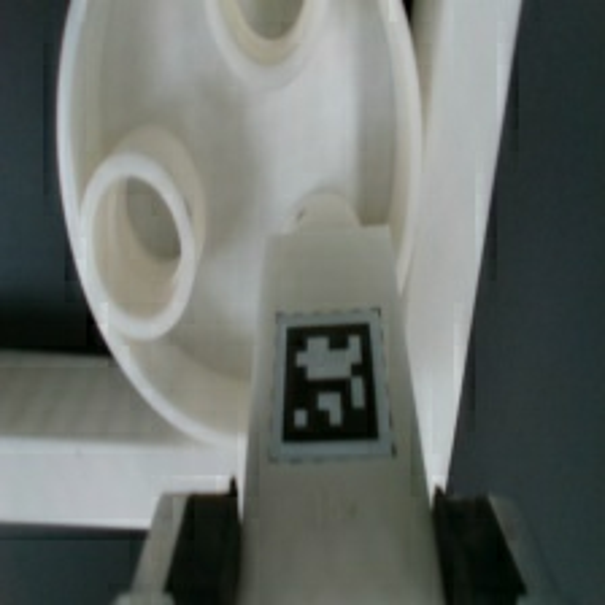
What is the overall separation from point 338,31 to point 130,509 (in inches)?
4.54

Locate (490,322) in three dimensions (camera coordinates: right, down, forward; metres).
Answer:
(0.073, 0.006, 0.170)

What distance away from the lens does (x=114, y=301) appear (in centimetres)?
13.4

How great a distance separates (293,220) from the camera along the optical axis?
147mm

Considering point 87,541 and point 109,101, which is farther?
point 87,541

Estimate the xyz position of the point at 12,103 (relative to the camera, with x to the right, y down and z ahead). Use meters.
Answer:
(-0.099, -0.037, 0.143)

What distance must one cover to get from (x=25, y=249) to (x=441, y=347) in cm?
14.9

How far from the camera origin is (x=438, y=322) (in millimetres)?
135

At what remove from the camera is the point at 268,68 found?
0.12m

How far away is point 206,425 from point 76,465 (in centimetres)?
4.6

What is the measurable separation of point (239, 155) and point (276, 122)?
1.4 centimetres

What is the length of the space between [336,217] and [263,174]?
0.086ft

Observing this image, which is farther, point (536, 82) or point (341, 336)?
point (536, 82)

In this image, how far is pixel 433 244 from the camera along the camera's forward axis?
128 mm

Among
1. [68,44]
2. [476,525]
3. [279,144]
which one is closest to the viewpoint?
[476,525]

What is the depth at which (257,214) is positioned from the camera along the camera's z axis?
148 mm

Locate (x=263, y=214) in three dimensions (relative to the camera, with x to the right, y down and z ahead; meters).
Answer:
(-0.015, -0.016, 0.148)

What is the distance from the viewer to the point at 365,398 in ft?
0.26

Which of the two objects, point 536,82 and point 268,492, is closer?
point 268,492

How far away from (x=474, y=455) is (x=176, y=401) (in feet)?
0.41

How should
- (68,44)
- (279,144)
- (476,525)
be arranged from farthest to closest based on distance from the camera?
(279,144), (68,44), (476,525)

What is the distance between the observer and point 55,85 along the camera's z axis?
0.14 metres

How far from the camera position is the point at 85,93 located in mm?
123
